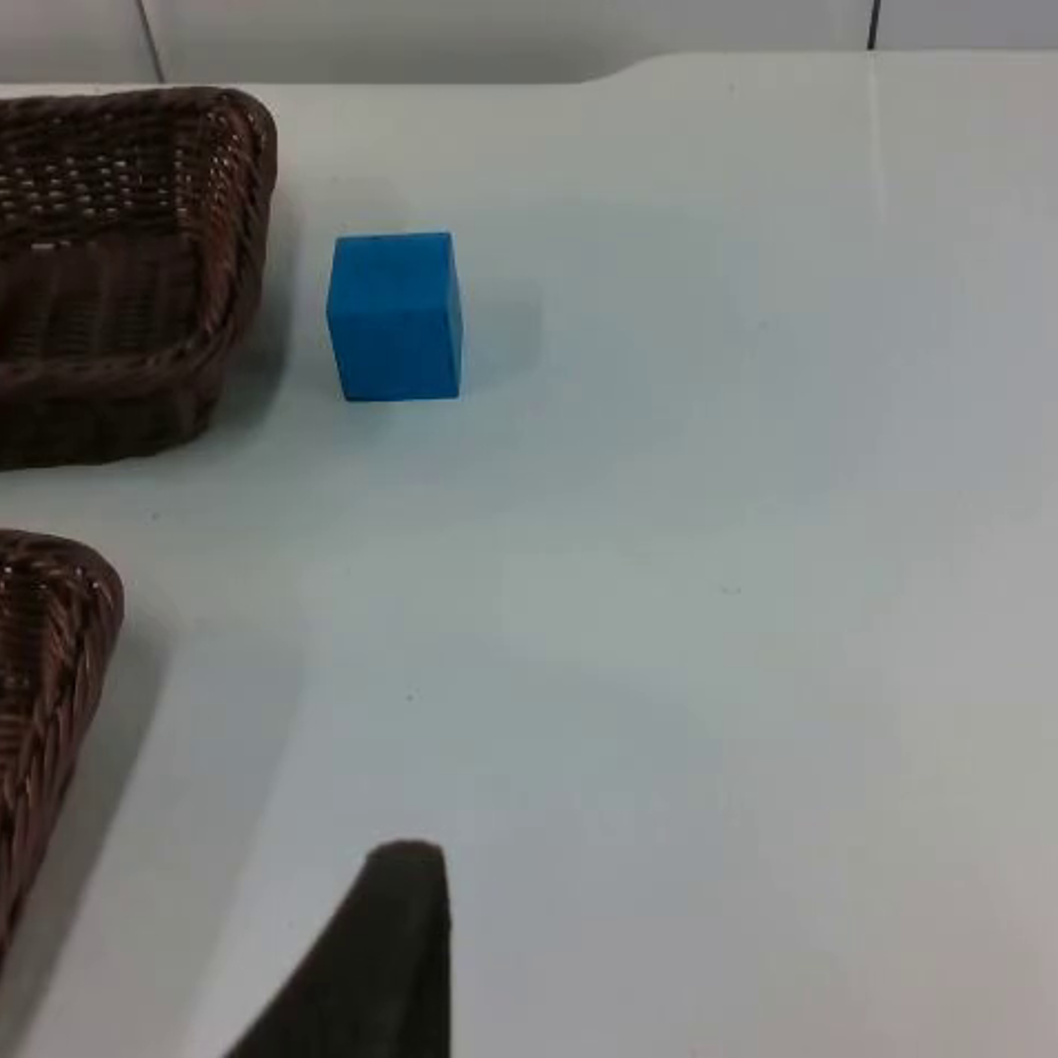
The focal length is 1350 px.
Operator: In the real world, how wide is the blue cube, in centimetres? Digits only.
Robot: 5.3
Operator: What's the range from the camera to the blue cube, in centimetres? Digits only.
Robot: 53.8
